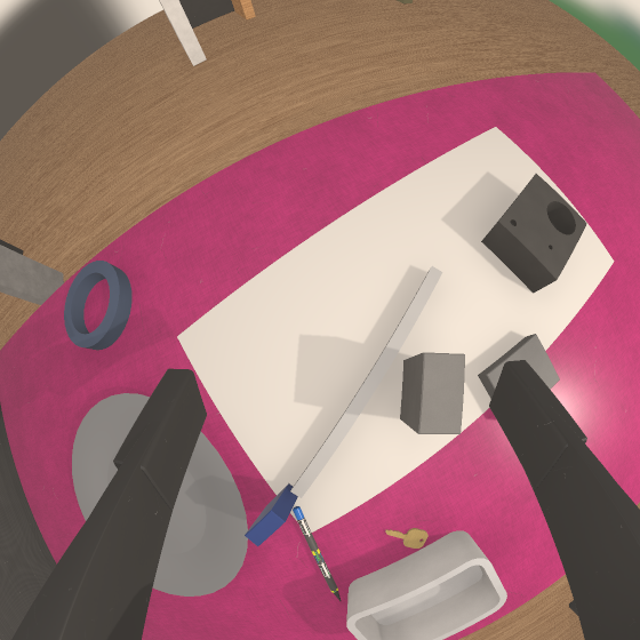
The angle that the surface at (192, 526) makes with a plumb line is 90°.
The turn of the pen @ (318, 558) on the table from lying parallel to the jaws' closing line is 70°.
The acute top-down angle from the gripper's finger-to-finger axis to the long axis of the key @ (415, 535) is 22°.
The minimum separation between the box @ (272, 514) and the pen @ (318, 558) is 0.6cm.
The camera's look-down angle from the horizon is 77°.
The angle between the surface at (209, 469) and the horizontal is 20°.
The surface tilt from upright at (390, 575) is 0°.
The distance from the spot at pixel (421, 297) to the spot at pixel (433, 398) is 10.5cm.
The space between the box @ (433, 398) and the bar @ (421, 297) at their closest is 0.9cm.
